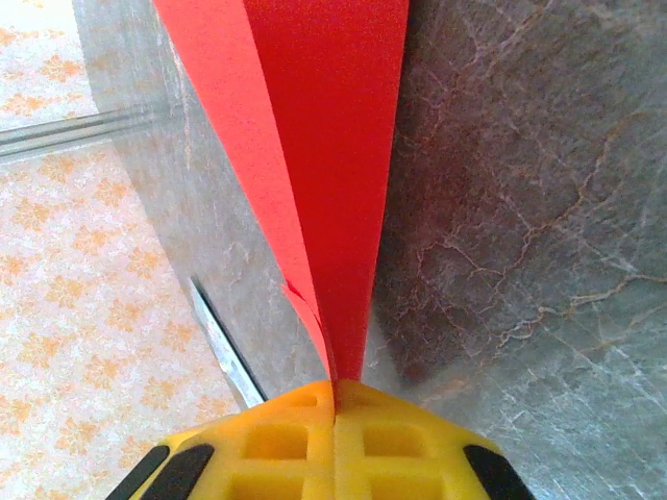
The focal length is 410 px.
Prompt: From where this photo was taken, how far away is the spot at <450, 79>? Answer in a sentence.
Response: As far as I can tell, the spot at <450, 79> is 10.4 cm from the camera.

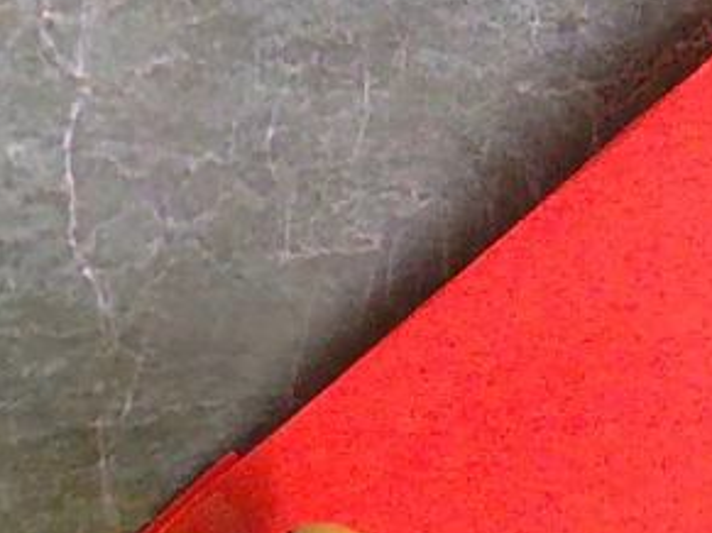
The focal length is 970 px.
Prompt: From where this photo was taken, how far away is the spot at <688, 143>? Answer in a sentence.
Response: As far as I can tell, the spot at <688, 143> is 13.1 cm from the camera.

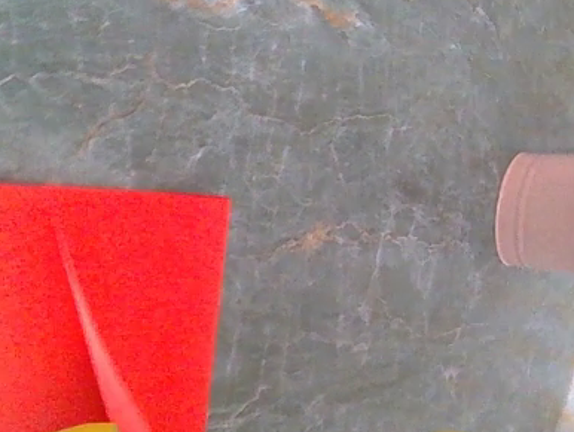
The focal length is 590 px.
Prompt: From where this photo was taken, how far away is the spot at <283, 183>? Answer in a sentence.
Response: As far as I can tell, the spot at <283, 183> is 25.4 cm from the camera.

